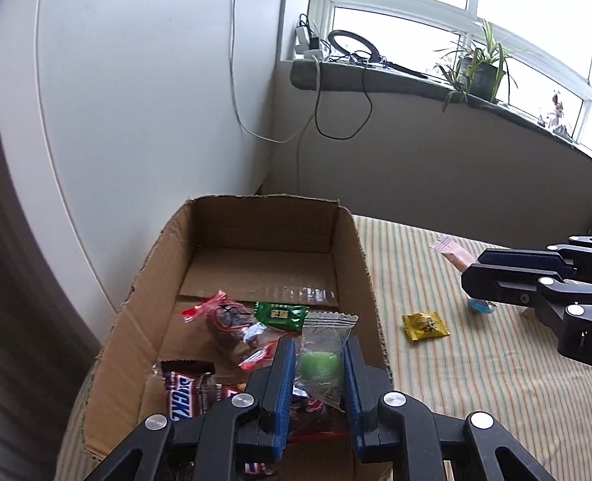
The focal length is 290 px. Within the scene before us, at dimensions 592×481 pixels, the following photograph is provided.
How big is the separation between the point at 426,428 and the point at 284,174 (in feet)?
2.460

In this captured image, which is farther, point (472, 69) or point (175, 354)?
point (472, 69)

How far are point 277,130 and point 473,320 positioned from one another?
0.629m

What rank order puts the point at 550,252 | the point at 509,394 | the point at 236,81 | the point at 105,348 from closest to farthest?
1. the point at 550,252
2. the point at 105,348
3. the point at 509,394
4. the point at 236,81

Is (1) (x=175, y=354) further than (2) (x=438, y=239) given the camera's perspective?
No

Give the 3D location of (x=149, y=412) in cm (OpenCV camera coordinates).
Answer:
(-10.7, 11.7, 15.7)

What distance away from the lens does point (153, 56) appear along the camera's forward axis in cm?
21.8

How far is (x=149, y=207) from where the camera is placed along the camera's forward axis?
0.920 feet

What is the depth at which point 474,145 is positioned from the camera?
60.9 cm

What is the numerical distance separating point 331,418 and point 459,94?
714mm

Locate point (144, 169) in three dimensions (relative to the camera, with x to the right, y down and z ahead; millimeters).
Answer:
(-155, -75, 261)

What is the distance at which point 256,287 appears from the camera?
265 millimetres

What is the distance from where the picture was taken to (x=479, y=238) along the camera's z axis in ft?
2.429

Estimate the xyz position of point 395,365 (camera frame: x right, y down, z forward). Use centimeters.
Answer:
(8.1, 10.1, 20.8)

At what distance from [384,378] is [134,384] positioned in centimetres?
17.2

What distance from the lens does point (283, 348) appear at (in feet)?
0.332

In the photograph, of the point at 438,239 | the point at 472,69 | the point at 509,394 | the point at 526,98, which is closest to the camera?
the point at 509,394

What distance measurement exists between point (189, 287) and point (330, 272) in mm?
140

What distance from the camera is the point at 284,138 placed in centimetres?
71.3

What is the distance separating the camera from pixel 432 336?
0.231m

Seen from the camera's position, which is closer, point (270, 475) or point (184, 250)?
point (270, 475)

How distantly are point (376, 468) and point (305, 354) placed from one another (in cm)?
8.9

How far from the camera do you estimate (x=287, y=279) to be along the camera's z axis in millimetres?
277
